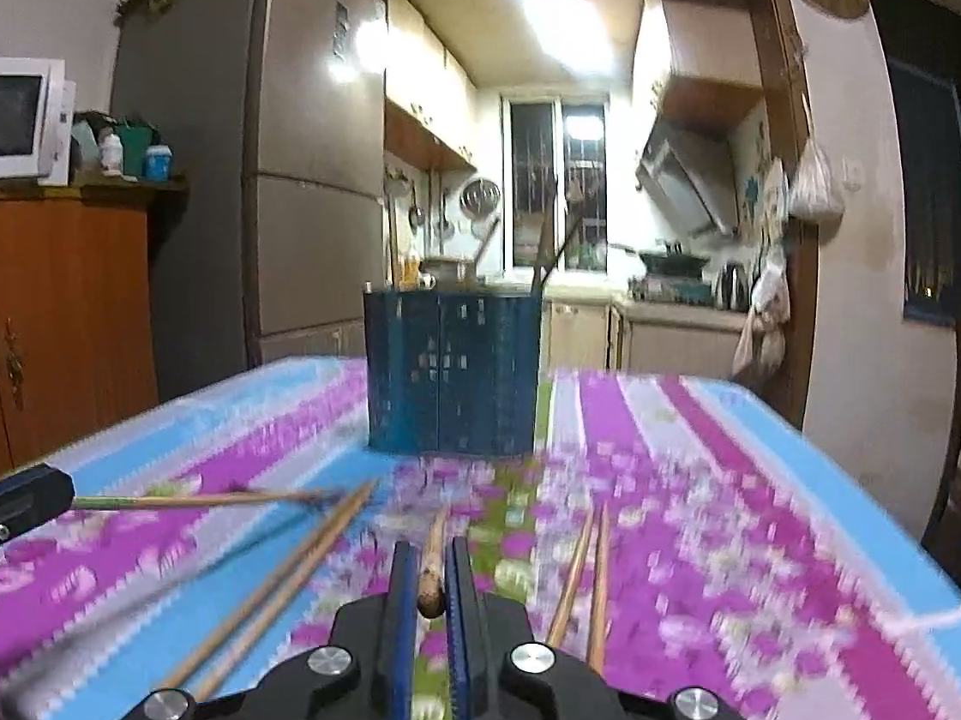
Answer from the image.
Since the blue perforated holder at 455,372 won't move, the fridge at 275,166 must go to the right in the image to meet it.
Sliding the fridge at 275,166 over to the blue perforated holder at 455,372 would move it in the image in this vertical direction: down.
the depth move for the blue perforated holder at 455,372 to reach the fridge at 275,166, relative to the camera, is farther
